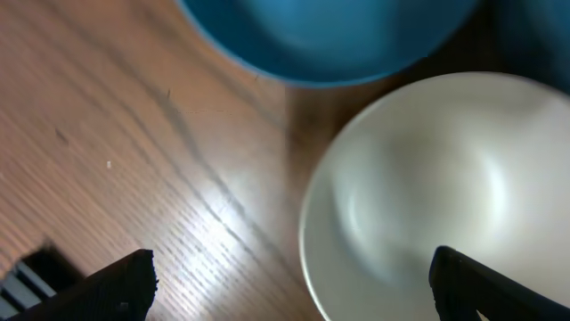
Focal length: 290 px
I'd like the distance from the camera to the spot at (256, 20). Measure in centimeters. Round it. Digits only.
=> 20
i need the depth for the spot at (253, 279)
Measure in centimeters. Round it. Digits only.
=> 22
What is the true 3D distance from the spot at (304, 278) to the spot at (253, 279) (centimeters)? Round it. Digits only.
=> 4
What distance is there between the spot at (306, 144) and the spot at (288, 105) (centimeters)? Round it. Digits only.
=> 3
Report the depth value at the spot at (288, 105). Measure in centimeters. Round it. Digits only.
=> 21
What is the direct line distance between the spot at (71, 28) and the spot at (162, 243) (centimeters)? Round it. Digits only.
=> 17
